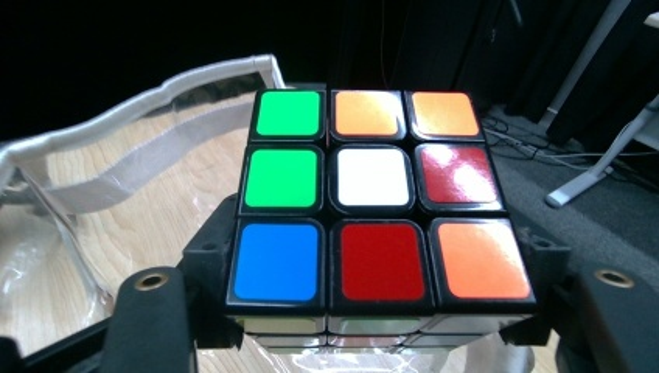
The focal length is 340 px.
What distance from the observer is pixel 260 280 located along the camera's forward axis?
0.063 meters

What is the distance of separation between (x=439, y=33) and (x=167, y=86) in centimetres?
136.2

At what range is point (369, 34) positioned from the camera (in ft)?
4.796

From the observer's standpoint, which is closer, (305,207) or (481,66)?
(305,207)

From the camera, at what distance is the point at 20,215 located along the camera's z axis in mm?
373

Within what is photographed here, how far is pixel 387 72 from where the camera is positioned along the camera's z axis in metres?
1.542

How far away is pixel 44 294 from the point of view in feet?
1.049

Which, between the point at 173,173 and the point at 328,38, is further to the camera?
the point at 328,38

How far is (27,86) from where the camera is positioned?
883 millimetres

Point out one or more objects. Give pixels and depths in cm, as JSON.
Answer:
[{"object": "cube", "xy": [373, 202], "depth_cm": 7.2}, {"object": "bag", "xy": [140, 100], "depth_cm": 20.0}]

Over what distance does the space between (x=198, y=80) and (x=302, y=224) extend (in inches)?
8.11

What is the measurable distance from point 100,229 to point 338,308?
1.348 feet

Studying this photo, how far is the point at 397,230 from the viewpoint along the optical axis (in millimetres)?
69

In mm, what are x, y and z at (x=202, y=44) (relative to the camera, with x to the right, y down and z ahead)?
(-438, -494, 1169)

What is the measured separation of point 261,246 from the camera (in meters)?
0.067

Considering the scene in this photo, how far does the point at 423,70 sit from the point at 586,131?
0.955 meters

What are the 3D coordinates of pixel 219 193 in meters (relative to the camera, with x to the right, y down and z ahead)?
(-0.140, 0.009, 0.433)

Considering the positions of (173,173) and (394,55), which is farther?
(394,55)
